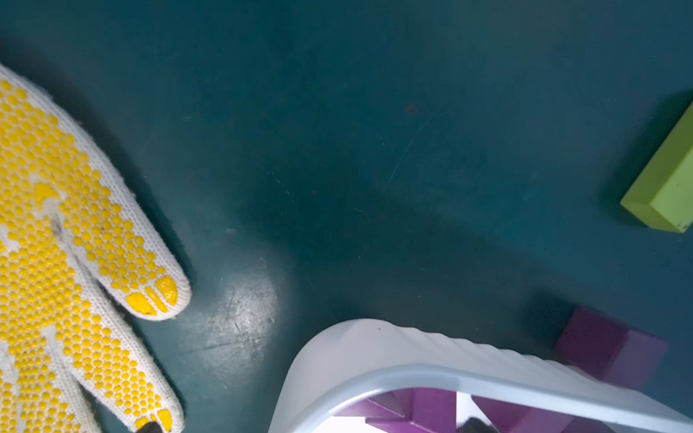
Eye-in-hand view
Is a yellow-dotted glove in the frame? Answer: Yes.
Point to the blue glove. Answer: I can't see the blue glove here.
